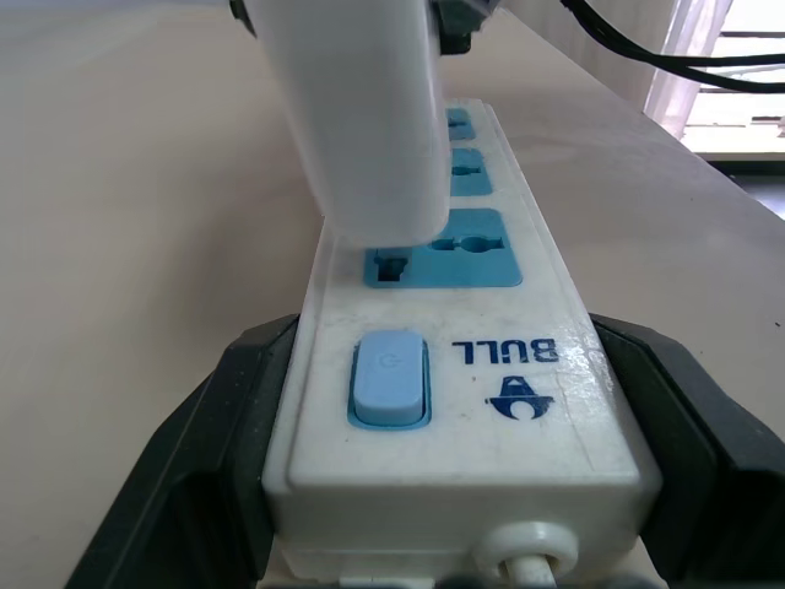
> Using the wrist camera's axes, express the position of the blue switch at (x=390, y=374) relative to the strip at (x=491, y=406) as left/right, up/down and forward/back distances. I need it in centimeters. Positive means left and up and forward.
[+1.6, +0.5, +0.2]
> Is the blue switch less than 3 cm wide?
yep
